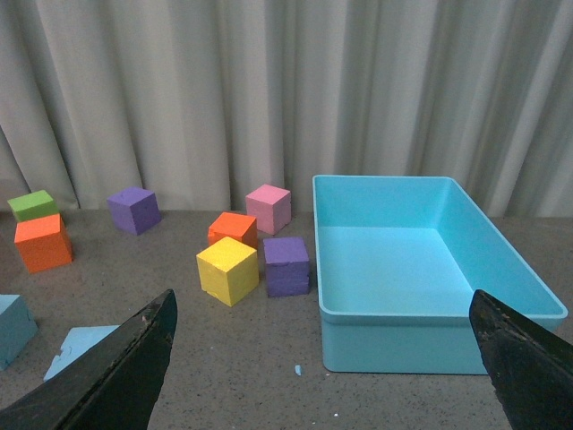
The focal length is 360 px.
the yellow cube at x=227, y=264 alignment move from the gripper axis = 9 centimeters to the left, 22 centimeters down.
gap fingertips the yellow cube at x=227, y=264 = 38 centimeters.
